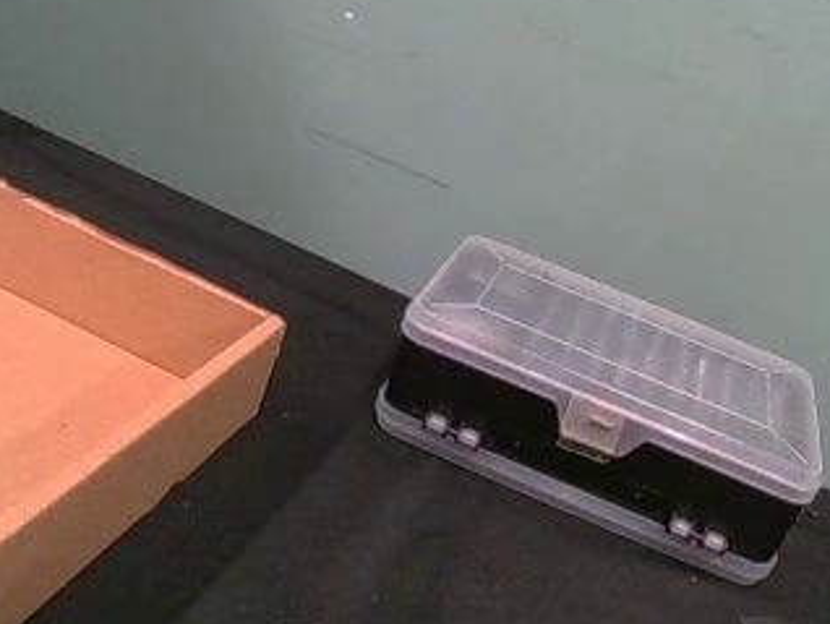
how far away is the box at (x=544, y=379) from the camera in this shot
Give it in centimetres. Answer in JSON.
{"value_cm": 35.3}

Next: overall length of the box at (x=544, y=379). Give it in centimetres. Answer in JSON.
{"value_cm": 15.0}

